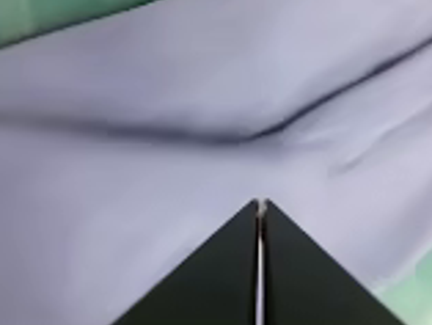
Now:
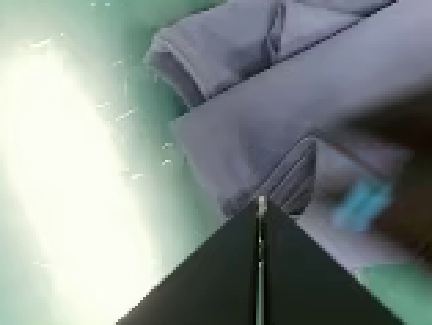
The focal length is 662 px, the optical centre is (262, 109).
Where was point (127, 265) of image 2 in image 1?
out of view
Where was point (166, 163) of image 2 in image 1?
out of view
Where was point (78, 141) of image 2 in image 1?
out of view
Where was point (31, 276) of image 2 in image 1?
out of view
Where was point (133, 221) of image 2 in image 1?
out of view
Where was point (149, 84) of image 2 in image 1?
out of view
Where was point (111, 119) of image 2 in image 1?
out of view
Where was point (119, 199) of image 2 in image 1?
out of view
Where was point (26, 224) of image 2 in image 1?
out of view
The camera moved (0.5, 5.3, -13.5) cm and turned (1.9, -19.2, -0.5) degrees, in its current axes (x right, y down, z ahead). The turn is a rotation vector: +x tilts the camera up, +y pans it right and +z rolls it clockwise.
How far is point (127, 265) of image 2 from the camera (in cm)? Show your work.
Match in image 1: out of view, so can't triangulate
Estimated depth ≈ 42.4 cm
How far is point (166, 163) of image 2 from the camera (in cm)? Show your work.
Match in image 1: out of view, so can't triangulate
Estimated depth ≈ 41.8 cm
